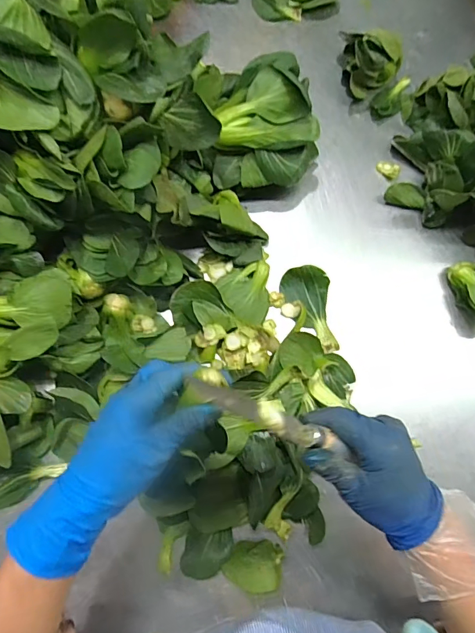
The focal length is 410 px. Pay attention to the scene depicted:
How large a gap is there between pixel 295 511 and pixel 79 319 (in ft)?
1.020

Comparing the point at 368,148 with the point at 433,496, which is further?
the point at 368,148

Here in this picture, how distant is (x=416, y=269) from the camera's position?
540mm

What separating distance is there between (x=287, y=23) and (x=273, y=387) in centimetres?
53.2

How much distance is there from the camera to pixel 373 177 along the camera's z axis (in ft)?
1.806

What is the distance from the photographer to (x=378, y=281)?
1.777 feet

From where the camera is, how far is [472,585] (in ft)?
0.941

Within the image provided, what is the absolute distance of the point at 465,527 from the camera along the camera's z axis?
303mm

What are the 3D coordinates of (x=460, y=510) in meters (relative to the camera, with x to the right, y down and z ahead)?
(0.169, 0.147, 0.310)

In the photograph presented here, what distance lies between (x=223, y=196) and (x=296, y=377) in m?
0.235

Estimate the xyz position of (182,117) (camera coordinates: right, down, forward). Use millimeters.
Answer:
(-57, -204, 418)

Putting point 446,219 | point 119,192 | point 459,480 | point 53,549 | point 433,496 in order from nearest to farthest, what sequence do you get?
point 53,549
point 433,496
point 119,192
point 459,480
point 446,219

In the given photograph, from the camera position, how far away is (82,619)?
0.414 meters

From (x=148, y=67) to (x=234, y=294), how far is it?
0.259m

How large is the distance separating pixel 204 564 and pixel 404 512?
23.3cm

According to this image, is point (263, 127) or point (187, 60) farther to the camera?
point (263, 127)

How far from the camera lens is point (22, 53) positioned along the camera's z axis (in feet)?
1.259

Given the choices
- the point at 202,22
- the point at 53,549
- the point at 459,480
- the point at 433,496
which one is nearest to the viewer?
the point at 53,549

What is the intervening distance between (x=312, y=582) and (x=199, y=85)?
55.6 centimetres

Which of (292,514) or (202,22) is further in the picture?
(202,22)

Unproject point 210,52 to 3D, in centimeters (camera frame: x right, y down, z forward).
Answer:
(-3.9, -38.5, 59.6)

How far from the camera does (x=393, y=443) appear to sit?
0.287 m

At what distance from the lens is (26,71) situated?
38.7 centimetres
